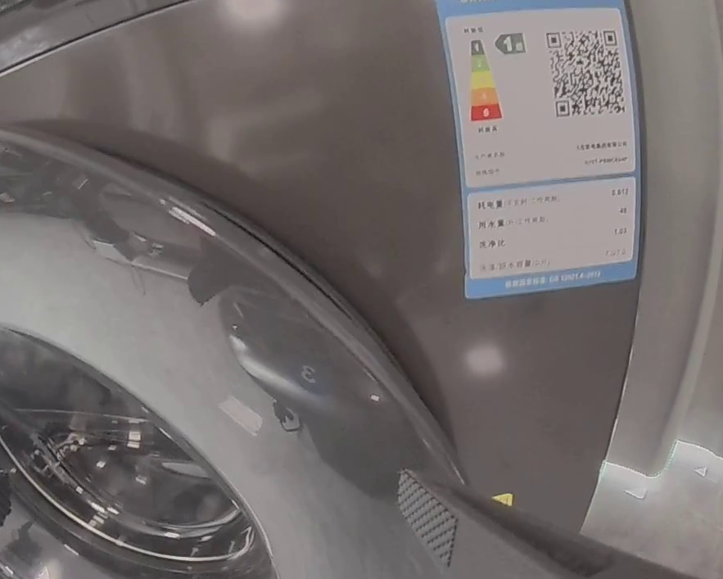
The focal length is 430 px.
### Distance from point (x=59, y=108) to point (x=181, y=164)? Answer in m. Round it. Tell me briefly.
The straight-line distance between point (x=181, y=164) and point (x=59, y=108) is 0.06 m.

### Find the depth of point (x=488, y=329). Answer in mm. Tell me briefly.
Point (x=488, y=329) has a depth from the camera of 158 mm.

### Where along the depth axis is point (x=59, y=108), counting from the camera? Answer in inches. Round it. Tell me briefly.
The depth of point (x=59, y=108) is 5 in.

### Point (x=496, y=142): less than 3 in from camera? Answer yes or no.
no

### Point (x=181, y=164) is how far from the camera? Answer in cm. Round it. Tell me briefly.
Measured from the camera, point (x=181, y=164) is 13 cm away.

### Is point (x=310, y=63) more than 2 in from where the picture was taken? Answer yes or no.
yes

